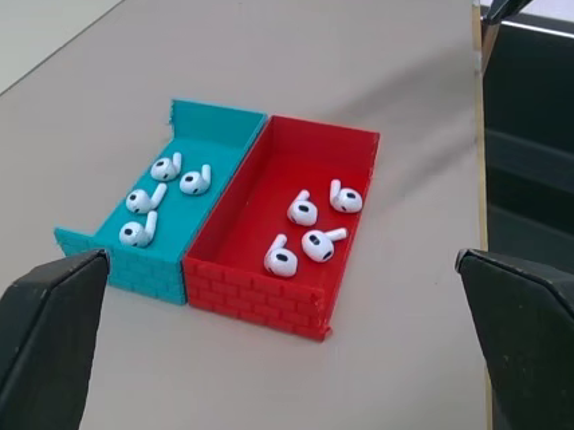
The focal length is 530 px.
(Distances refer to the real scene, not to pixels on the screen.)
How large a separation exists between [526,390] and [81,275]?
0.236 ft

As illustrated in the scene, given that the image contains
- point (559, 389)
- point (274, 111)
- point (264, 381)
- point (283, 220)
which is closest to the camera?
point (559, 389)

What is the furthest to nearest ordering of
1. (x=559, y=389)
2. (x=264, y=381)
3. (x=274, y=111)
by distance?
(x=274, y=111), (x=264, y=381), (x=559, y=389)

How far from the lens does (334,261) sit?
28.8cm

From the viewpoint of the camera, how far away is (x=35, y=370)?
63 mm

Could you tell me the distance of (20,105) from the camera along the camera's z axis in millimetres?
412

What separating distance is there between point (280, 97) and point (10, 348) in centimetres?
38.6

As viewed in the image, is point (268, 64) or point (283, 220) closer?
point (283, 220)

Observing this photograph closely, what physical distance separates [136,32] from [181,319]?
375mm

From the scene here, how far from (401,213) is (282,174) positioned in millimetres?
79

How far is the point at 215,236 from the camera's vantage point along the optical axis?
0.933 ft

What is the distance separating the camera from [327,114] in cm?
41.1

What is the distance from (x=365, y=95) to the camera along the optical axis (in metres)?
0.434

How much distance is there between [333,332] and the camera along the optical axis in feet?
0.835

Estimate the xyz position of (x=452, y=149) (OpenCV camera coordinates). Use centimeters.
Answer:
(11.3, -4.5, 37.9)

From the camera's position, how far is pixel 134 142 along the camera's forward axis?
37.5 centimetres

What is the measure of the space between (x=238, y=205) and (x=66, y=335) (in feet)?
0.781

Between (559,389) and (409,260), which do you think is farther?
(409,260)

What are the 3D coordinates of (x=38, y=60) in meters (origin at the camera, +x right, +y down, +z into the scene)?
(-0.231, -0.144, 0.477)

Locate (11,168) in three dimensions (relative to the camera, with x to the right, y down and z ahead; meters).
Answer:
(-0.188, -0.032, 0.346)

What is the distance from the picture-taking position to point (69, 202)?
12.67 inches

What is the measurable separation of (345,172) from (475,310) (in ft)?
0.832

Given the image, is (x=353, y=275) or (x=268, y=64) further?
(x=268, y=64)
